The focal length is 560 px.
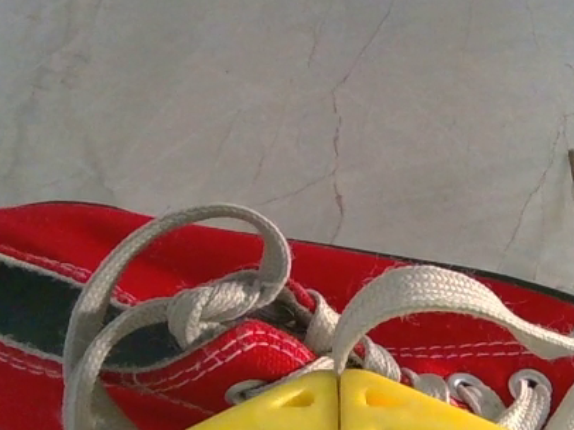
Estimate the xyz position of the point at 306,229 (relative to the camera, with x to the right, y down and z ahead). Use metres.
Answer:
(0.007, 0.005, 0.191)

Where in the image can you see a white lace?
(457, 296)

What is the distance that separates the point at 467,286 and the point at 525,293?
6.5 centimetres

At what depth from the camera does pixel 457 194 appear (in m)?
0.188

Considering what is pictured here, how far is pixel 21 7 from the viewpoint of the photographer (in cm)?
25.0

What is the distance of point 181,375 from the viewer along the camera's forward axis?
106 mm

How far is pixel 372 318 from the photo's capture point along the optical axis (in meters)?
0.089

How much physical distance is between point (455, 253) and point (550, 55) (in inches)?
3.64

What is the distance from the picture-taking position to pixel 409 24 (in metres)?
0.221

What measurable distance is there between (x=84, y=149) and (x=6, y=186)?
0.030 metres

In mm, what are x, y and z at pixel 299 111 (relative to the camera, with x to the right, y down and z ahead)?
(5, -39, 210)

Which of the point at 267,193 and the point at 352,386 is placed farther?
the point at 267,193

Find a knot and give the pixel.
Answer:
[209, 306]

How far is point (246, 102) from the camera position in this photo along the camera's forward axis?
21.5cm

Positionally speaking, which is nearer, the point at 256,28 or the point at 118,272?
the point at 118,272

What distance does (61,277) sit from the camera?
13.4 centimetres

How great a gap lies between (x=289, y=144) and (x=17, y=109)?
111 mm

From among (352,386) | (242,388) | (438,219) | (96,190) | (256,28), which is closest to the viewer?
(352,386)

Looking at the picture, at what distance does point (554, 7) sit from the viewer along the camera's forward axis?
215 millimetres
